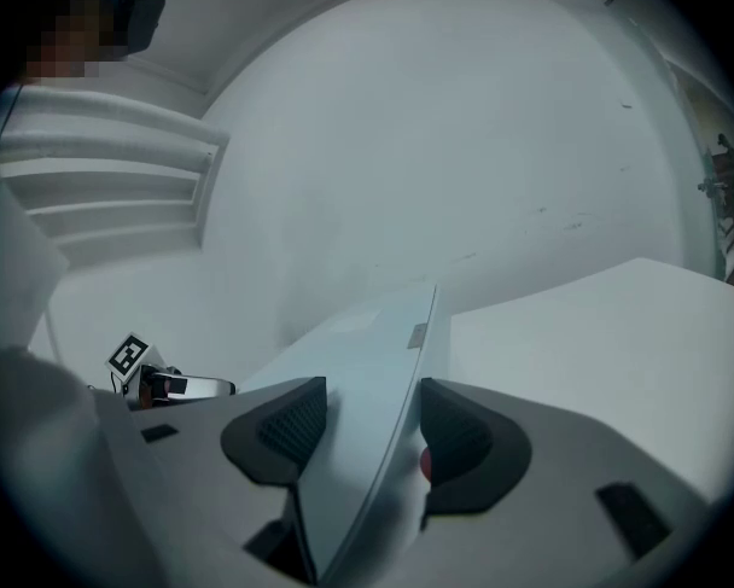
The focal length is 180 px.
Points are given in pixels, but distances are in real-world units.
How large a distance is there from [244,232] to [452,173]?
2.722 ft

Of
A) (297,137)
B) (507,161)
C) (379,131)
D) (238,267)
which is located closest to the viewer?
(507,161)

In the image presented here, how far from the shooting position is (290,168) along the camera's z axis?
0.554m

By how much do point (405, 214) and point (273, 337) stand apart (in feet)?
2.651

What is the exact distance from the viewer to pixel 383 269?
569 millimetres

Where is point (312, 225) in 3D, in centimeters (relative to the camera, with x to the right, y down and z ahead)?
(-19.1, -23.9, 59.7)

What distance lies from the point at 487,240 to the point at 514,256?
0.095m

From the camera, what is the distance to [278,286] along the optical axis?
0.727 m

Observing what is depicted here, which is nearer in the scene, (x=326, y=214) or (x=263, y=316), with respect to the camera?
(x=326, y=214)

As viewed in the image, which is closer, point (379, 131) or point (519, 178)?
point (519, 178)

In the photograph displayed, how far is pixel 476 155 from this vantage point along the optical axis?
37.7 centimetres

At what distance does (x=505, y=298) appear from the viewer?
0.474 meters

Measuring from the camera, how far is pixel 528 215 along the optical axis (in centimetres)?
37.8

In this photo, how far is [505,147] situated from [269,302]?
1022 millimetres

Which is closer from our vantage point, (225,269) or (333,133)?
(333,133)

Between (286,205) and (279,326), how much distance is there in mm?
530

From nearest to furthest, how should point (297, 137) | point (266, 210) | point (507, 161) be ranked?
1. point (507, 161)
2. point (297, 137)
3. point (266, 210)

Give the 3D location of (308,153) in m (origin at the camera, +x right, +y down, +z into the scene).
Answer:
(-0.203, -0.482, 0.519)

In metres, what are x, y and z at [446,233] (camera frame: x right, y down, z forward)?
(0.223, -0.169, 0.475)

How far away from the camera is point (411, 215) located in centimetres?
49.0

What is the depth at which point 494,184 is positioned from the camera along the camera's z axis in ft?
1.269

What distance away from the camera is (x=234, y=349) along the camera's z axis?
99.3 centimetres

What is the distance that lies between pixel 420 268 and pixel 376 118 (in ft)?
1.595
